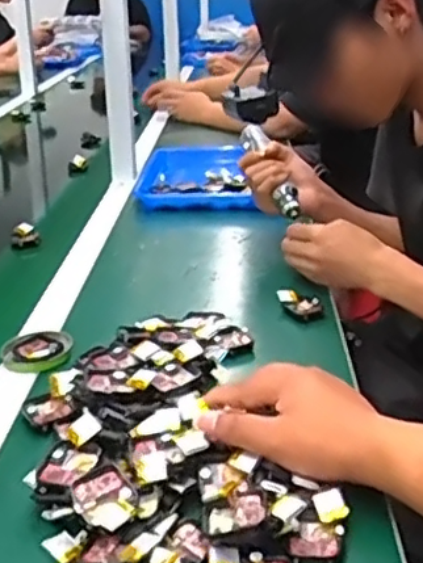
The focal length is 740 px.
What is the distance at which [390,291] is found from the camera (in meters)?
0.864

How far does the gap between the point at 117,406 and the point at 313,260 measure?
1.133ft

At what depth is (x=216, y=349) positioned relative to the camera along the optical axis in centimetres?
74.7

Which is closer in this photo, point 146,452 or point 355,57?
point 146,452

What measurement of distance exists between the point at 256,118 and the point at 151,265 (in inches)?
10.44

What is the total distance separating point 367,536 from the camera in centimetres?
51.9

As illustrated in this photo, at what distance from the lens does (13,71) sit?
8.152ft

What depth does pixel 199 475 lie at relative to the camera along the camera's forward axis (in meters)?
0.556

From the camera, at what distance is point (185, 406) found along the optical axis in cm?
60.3

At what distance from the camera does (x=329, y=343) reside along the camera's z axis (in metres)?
0.835

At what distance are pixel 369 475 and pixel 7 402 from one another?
0.331 metres

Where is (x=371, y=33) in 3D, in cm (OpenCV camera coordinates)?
(17.5, -27.2, 78.3)

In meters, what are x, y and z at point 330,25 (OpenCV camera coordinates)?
(0.127, -0.276, 0.770)

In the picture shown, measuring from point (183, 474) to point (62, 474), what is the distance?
3.33 inches

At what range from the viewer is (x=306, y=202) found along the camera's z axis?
99.1 centimetres

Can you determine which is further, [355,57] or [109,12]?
[109,12]

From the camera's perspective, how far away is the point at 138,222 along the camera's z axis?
1.174 metres

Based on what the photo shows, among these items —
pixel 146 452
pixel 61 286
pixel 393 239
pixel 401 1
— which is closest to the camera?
pixel 146 452

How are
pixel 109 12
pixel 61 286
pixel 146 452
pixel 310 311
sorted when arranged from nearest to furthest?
pixel 146 452, pixel 310 311, pixel 61 286, pixel 109 12

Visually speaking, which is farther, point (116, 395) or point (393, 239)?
point (393, 239)

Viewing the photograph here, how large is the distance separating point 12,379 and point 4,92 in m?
1.860

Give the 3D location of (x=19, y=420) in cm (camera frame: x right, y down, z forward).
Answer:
(-16.0, 11.5, 66.1)

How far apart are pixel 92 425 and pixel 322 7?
0.477 metres
